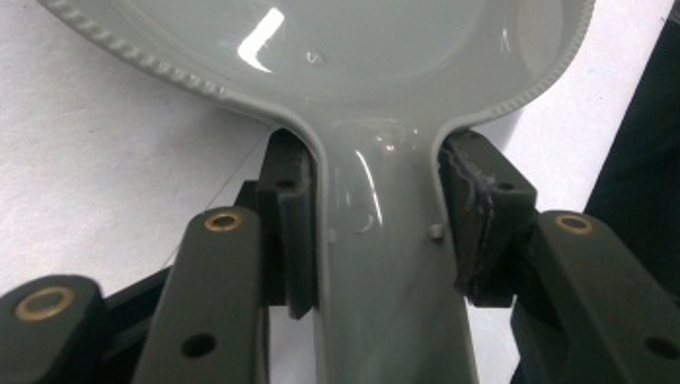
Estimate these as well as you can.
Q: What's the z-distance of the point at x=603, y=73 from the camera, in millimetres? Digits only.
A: 169
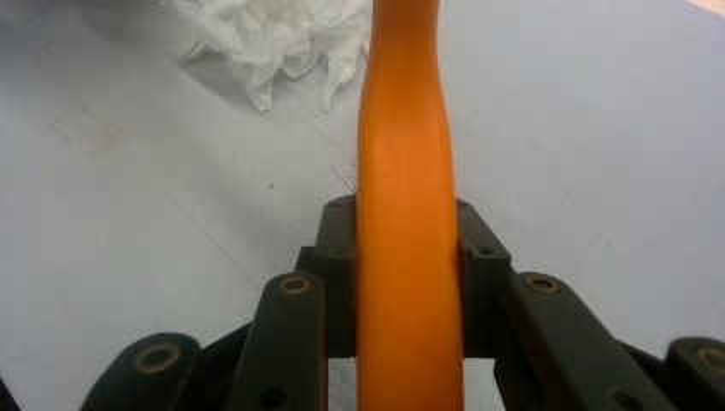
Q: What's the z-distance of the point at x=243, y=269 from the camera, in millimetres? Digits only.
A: 196
